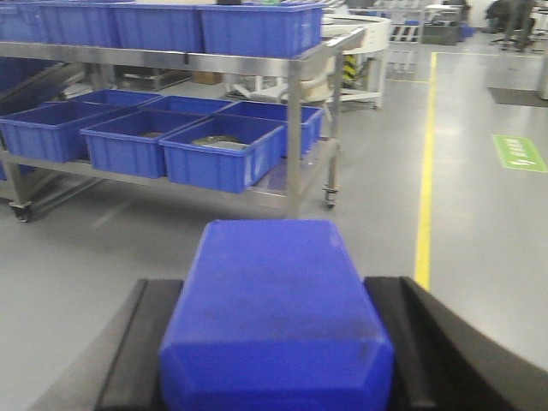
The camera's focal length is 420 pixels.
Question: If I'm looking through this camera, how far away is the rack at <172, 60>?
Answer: 1.54 m.

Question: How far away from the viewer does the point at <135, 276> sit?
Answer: 1.72 m.

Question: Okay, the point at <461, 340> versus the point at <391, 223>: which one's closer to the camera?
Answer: The point at <461, 340>.

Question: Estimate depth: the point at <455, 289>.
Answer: 1.66 m.

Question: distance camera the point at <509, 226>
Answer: 2.09 m.

